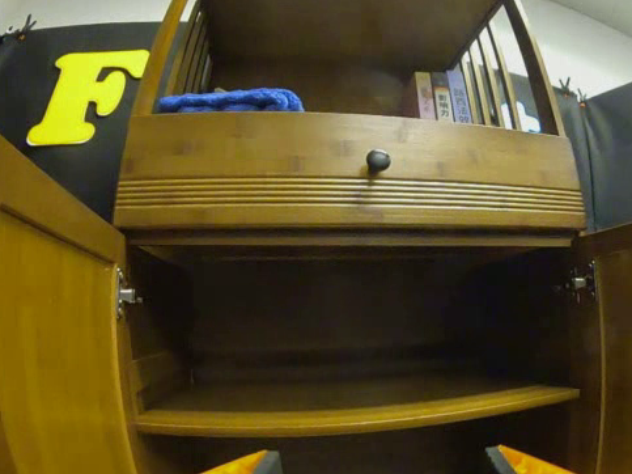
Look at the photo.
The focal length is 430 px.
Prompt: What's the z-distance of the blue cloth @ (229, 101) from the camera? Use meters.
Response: About 0.541 m

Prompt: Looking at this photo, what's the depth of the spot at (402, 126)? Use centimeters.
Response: About 50.5 cm

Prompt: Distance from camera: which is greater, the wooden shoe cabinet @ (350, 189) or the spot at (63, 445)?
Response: The wooden shoe cabinet @ (350, 189)

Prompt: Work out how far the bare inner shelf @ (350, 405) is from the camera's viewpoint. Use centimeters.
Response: About 50.5 cm

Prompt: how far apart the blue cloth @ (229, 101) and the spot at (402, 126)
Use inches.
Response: About 9.3 in

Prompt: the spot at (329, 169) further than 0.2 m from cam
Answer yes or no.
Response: Yes

